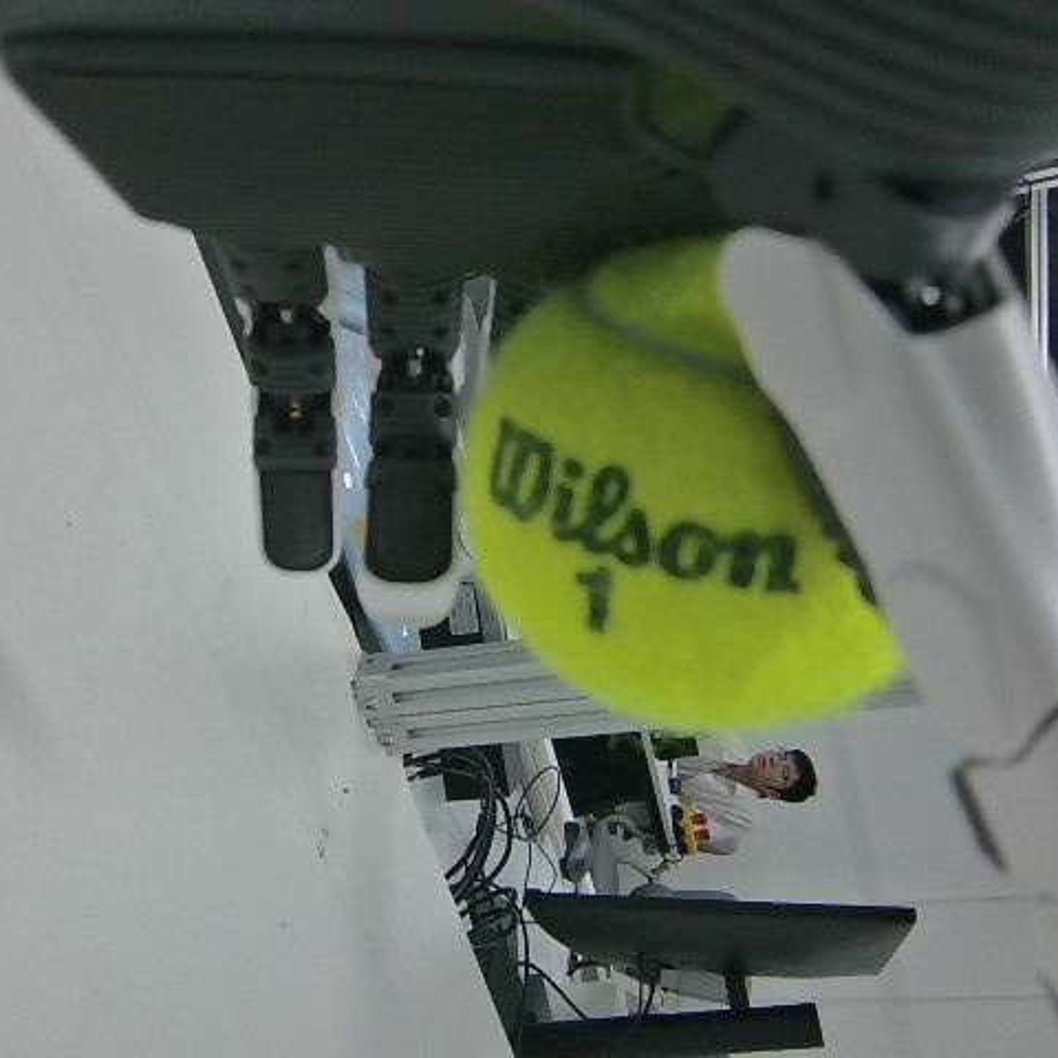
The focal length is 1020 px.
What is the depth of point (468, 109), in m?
0.08
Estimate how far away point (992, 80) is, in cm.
6.2
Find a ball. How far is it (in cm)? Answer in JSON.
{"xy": [653, 545], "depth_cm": 9.8}
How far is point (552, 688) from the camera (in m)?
0.64
